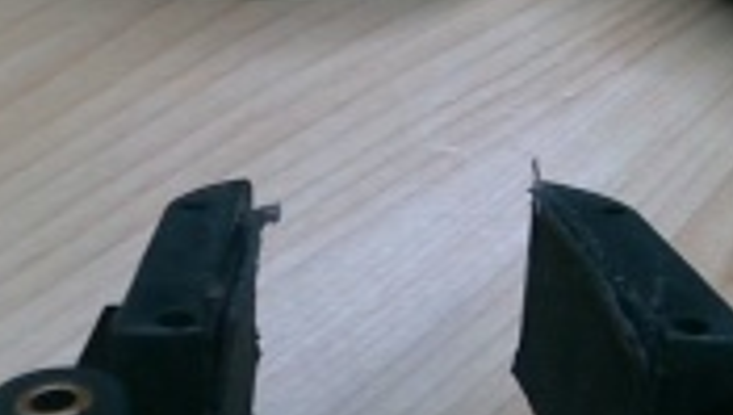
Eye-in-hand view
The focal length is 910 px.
<question>Estimate how far from the lens the spot at <270, 52> is.
[A] 19.1 cm
[B] 33.7 cm</question>
<answer>[A]</answer>
<question>how about the spot at <215, 123>, is it farther than 12 cm from the camera
[A] Yes
[B] No</question>
<answer>[A]</answer>
<question>Length of the straight line joining the spot at <663, 153> and the spot at <517, 73>?
[A] 3.3 cm
[B] 5.4 cm</question>
<answer>[A]</answer>
<question>How far is the spot at <517, 73> from where the picture was taken?
[A] 19.0 cm
[B] 12.5 cm
[C] 44.2 cm
[D] 29.0 cm</question>
<answer>[A]</answer>
<question>What's the 3D distance the spot at <215, 123> to the spot at <169, 14>?
[A] 3.4 cm
[B] 16.2 cm
[C] 7.5 cm</question>
<answer>[A]</answer>
<question>Check whether the distance from the camera to the spot at <169, 14> exceeds 40 cm.
[A] Yes
[B] No</question>
<answer>[B]</answer>
